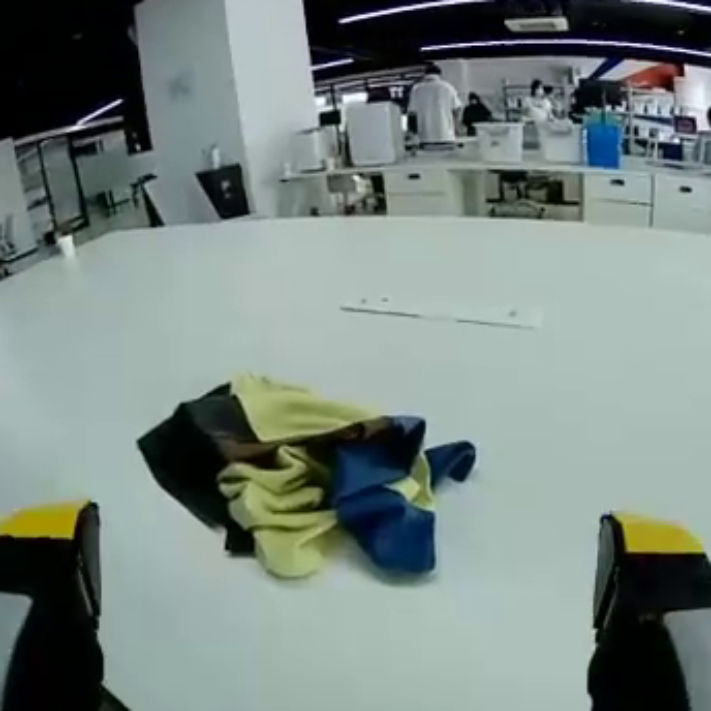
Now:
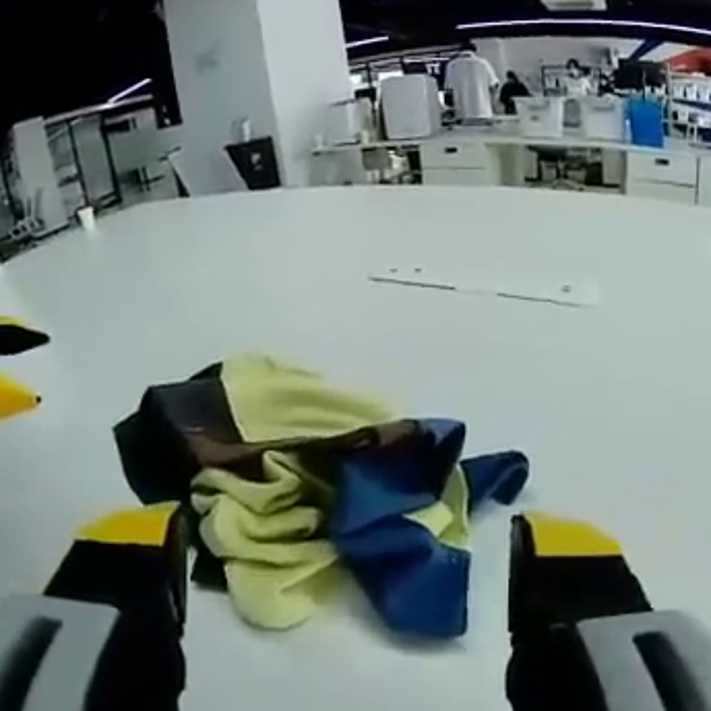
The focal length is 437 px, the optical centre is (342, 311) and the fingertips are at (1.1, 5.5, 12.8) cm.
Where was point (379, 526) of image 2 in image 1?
[366, 493]
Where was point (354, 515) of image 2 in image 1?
[348, 487]
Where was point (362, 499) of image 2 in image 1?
[354, 475]
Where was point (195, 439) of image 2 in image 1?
[223, 441]
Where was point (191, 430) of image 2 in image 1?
[219, 435]
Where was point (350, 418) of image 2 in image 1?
[336, 420]
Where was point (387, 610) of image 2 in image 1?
[376, 556]
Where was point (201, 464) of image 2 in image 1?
[228, 459]
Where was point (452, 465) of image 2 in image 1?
[417, 451]
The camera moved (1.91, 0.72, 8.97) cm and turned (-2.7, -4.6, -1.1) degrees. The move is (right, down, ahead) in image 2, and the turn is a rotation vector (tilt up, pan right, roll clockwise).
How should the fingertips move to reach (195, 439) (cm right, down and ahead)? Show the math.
Match in image 1: (223, 441)
Lens distortion: small
Corrected for the turn = (223, 441) rotated by (2.7, 4.6, 1.1) degrees = (259, 415)
Disparity in x = 259 − 195 = 64 px
Pixels from centre = 259 − 342 = -83 px
Depth = (focal length × move right − pixels from centre × move ahead) / disparity = (437 × 1.91 − (-83) × 8.97) / 64 = (834.67 − (-744.51)) / 64 = 1579.18 / 64 = 24.7 cm
Right of the camera ≈ -9.0 cm
Down from the camera ≈ 7.7 cm
Offset = (right, down, depth) − fingertips = (-9.0, 7.7, 24.7) − (1.1, 5.5, 12.8) = (-10.1, 2.2, 11.9) cm
Between the fingers? no
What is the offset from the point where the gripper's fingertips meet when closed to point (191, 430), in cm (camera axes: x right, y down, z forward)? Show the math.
Match in image 1: (219, 435)
Lens distortion: small
Corrected for the turn = (219, 435) rotated by (2.7, 4.6, 1.1) degrees = (255, 409)
Disparity in x = 255 − 191 = 64 px
Pixels from centre = 255 − 342 = -87 px
Depth = (focal length × move right − pixels from centre × move ahead) / disparity = (437 × 1.91 − (-87) × 8.97) / 64 = (834.67 − (-780.39)) / 64 = 1615.06 / 64 = 25.2 cm
Right of the camera ≈ -9.4 cm
Down from the camera ≈ 7.4 cm
Offset = (right, down, depth) − fingertips = (-9.4, 7.4, 25.2) − (1.1, 5.5, 12.8) = (-10.5, 1.9, 12.4) cm
Between the fingers? no
